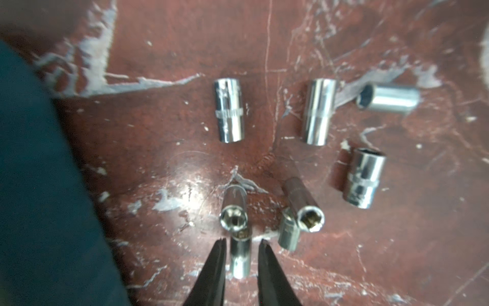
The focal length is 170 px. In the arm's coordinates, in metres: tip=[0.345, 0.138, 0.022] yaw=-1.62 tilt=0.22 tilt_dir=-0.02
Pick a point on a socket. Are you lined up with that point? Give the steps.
Socket: pixel (239, 259)
Going straight down, the gripper lands at: (241, 248)
Offset right in the picture: about -0.001 m
Offset up in the picture: about -0.007 m
Picture right, in the arm's axes = (cos(yaw), sin(yaw)) = (cos(-1.62), sin(-1.62)) = (-0.049, -0.999)
Picture up, in the arm's axes = (-sin(yaw), cos(yaw)) = (0.999, -0.049)
Move = offset right * picture right + offset up * picture up = -0.001 * (-0.049, -0.999) + (-0.007) * (0.999, -0.049) = (-0.007, 0.001) m
New position = tip + move = (0.345, 0.138) + (-0.007, 0.001) = (0.338, 0.139) m
Distance to move = sqrt((-0.007)^2 + 0.001^2) = 0.007 m
Lined up (within 0.02 m)? 0.007 < 0.02, so yes
